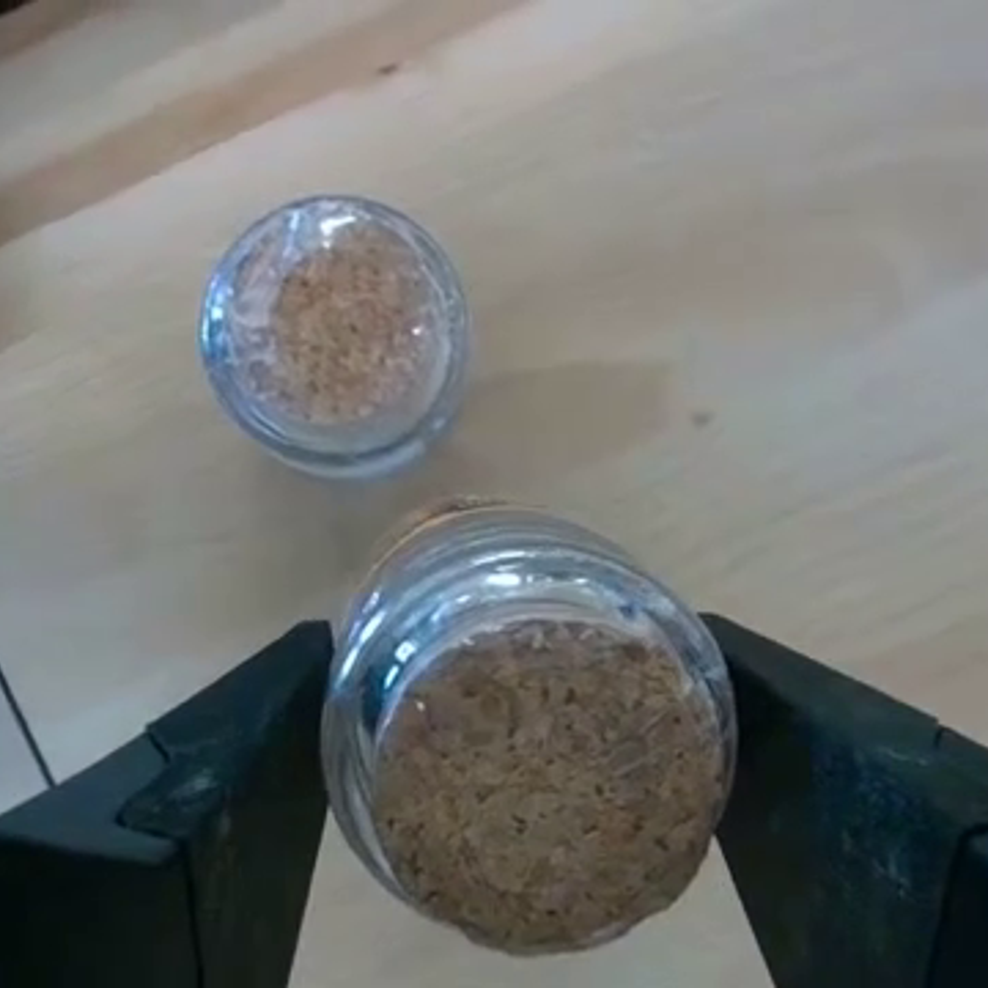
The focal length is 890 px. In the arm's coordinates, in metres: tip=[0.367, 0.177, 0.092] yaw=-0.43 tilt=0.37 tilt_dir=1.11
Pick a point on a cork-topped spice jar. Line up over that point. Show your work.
Cork-topped spice jar: pixel (528, 712)
Going straight down, the gripper lands at: (502, 656)
Offset right in the image ~ -0.002 m
Offset up in the image ~ 0.001 m
Image right, in the arm's axes = (cos(yaw), sin(yaw)) = (cos(-0.43), sin(-0.43)) = (0.909, -0.417)
Image up, in the arm's axes = (-sin(yaw), cos(yaw)) = (0.417, 0.909)
Move = offset right * image right + offset up * image up = -0.002 * (0.909, -0.417) + 0.001 * (0.417, 0.909) = (-0.001, 0.002) m
New position = tip + move = (0.367, 0.177) + (-0.001, 0.002) = (0.366, 0.179) m
Length of the move = sqrt((-0.001)**2 + 0.002**2) = 0.002 m
Lined up to begin with (within 0.02 m)? 0.002 < 0.02, so yes
